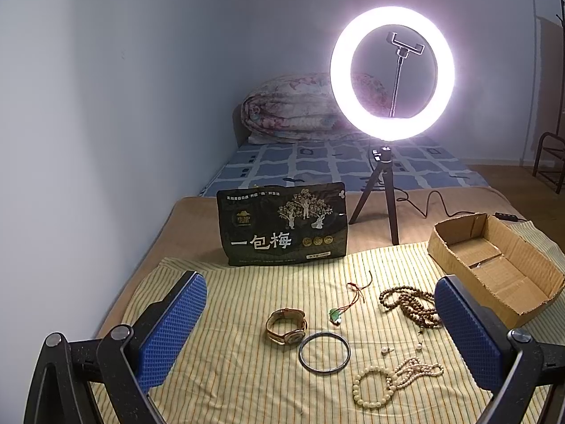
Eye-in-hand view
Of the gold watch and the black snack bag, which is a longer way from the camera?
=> black snack bag
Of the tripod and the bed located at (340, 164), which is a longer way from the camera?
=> bed
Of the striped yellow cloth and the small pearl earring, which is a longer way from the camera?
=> small pearl earring
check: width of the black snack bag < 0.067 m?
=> nope
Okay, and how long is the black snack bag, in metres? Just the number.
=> 0.235
